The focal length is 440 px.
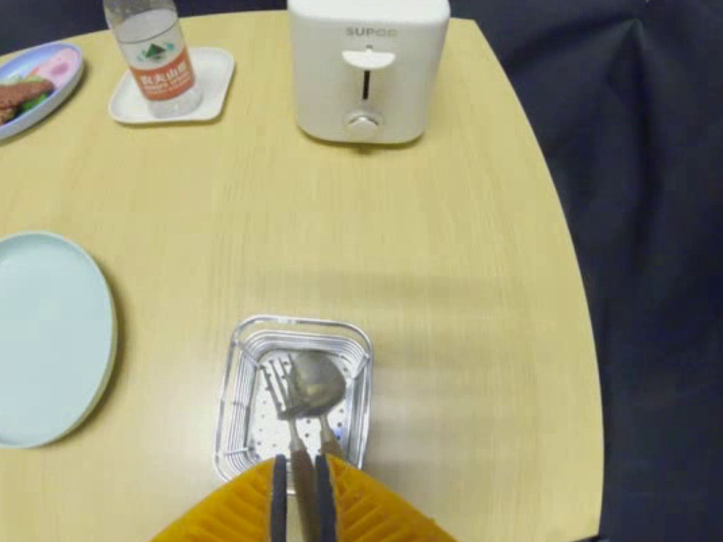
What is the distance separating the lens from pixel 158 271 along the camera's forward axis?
1.103 ft

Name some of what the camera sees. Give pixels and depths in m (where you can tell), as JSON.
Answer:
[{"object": "spoon", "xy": [312, 387], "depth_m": 0.280}, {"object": "wire cutlery holder", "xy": [244, 395]}]

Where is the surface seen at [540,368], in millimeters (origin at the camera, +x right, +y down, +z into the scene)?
(145, 88, 320)

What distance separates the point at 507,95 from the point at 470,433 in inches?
16.48

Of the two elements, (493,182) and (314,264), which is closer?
(314,264)

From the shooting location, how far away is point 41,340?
289mm

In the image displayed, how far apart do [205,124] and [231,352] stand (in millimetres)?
272

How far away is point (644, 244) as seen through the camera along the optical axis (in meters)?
0.679

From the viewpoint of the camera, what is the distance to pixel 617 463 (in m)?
0.668

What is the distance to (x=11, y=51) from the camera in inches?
20.78

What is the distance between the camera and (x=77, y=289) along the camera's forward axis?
1.016 ft

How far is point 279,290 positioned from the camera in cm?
33.8

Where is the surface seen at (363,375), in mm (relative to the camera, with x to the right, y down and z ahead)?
(3, 86, 306)

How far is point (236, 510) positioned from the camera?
9.5cm

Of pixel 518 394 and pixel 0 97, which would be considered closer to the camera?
pixel 518 394

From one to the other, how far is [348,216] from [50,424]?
32.2 cm

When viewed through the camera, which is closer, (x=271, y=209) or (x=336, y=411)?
(x=336, y=411)

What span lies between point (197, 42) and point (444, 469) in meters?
0.617
